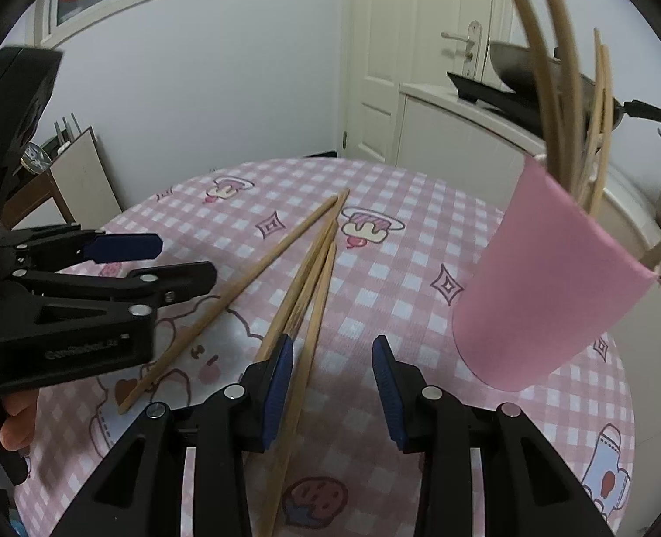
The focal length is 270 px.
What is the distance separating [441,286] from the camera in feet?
0.570

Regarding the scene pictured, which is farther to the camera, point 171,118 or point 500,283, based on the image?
point 171,118

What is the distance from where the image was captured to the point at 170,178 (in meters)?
1.259

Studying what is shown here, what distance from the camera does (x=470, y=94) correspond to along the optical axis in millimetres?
352

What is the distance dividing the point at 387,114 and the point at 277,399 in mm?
1341

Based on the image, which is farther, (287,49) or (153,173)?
(153,173)

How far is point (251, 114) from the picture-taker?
124.6cm

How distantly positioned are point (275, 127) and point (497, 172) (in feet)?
4.421

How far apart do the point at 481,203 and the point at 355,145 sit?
4.558ft

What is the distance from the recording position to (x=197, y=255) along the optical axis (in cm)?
19.1

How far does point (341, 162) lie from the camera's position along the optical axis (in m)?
0.293

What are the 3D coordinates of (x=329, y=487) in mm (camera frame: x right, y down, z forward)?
(-1, 100, 93)

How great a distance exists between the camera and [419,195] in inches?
9.76

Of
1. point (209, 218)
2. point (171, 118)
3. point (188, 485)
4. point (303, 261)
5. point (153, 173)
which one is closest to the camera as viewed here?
point (188, 485)

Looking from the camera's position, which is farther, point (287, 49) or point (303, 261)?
point (287, 49)

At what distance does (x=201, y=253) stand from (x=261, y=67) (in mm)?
1374

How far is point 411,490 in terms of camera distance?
0.090 metres

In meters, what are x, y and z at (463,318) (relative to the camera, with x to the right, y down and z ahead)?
(0.076, 0.028, 0.140)

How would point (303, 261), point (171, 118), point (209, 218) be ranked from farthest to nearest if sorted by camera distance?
point (171, 118) > point (209, 218) > point (303, 261)

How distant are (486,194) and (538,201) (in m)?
0.348

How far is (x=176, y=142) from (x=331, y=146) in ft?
3.128

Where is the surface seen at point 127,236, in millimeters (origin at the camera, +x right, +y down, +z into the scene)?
(-127, -21, 134)

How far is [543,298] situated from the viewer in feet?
0.263
